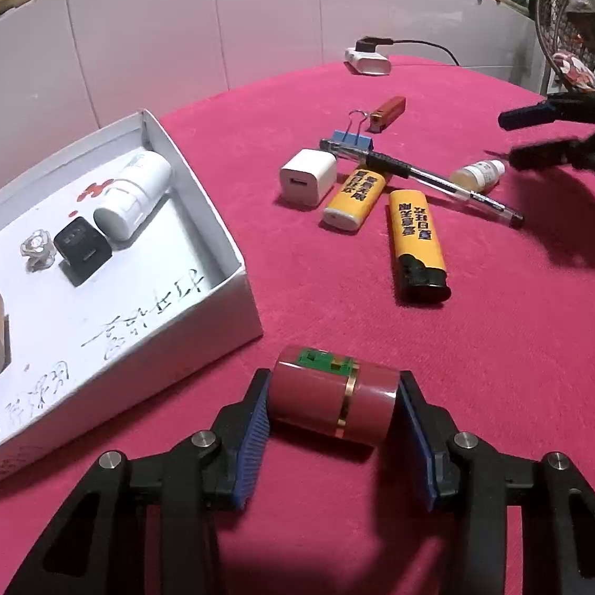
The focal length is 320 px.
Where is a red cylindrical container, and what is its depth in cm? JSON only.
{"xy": [320, 391], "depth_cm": 10.0}
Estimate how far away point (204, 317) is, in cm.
11.0
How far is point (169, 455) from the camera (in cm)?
7.0
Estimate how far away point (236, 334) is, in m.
0.13
